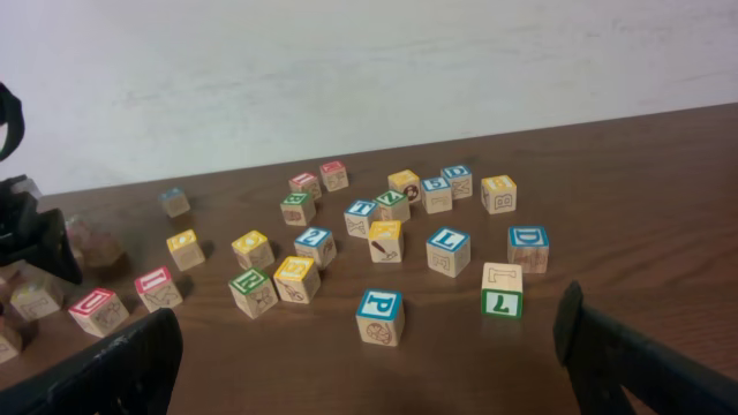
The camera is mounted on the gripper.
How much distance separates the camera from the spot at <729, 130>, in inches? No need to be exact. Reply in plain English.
Measured from the camera, the spot at <729, 130> is 20 in away.
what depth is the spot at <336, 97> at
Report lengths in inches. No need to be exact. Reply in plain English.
The image puts the spot at <336, 97> at a depth of 23 in.
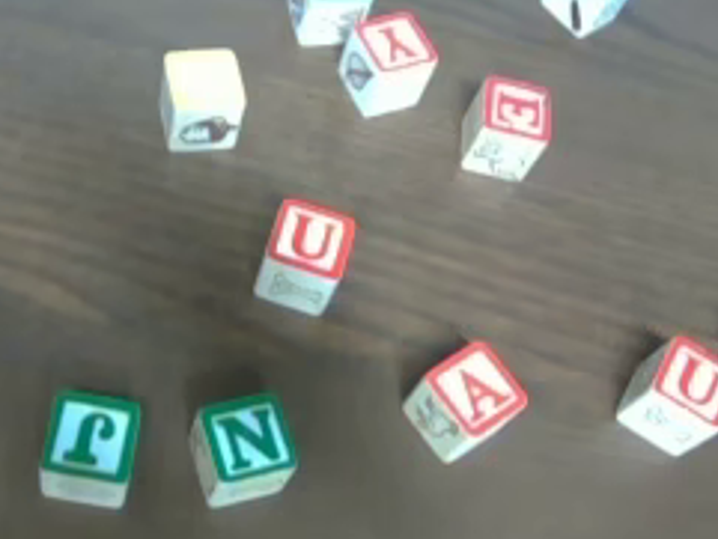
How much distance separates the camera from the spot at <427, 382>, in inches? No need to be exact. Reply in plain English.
Measured from the camera, the spot at <427, 382> is 14 in away.
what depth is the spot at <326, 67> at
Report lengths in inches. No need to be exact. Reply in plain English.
The image puts the spot at <326, 67> at a depth of 18 in.
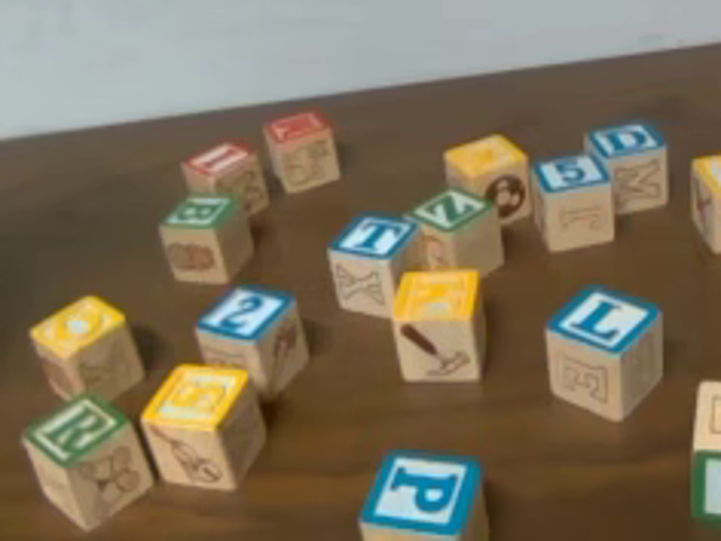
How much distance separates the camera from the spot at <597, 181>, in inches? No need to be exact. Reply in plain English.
Measured from the camera, the spot at <597, 181> is 17 in away.
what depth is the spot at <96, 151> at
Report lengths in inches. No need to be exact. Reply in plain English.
The image puts the spot at <96, 151> at a depth of 24 in.
